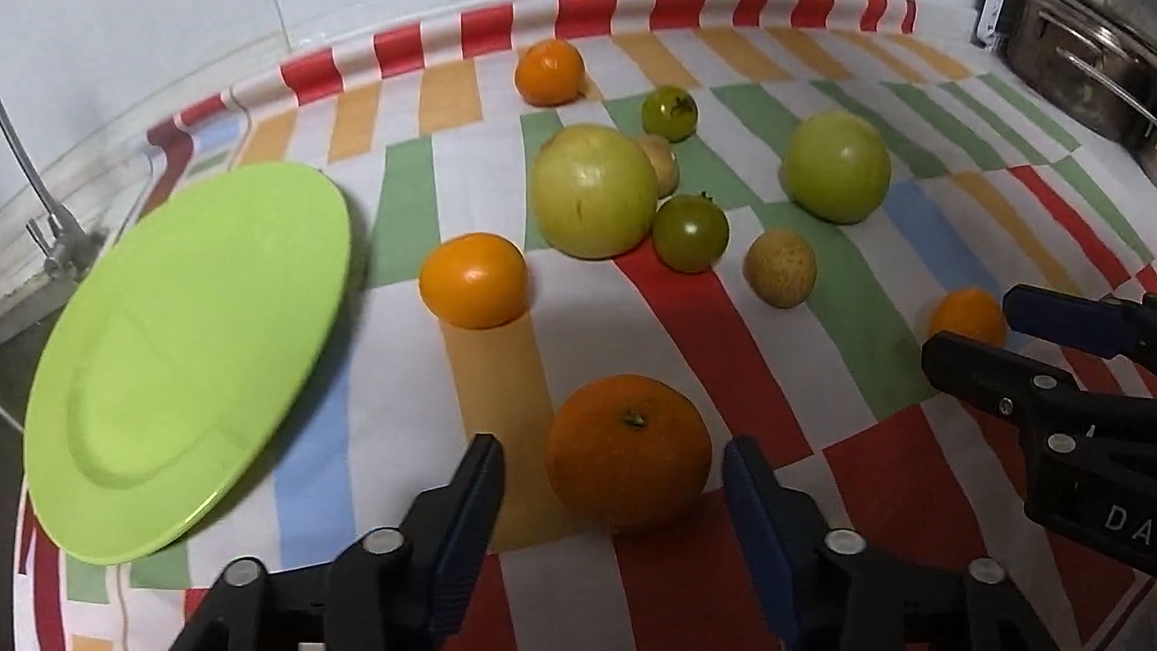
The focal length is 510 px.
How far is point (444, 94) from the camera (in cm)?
29.3
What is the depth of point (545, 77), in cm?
25.3
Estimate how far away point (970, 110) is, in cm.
29.9
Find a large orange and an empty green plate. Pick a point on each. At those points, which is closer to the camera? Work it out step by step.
Large orange: at (629, 451), depth ≈ 11.1 cm
Empty green plate: at (182, 351), depth ≈ 16.1 cm
Comparison: 11.1 < 16.1
Answer: large orange
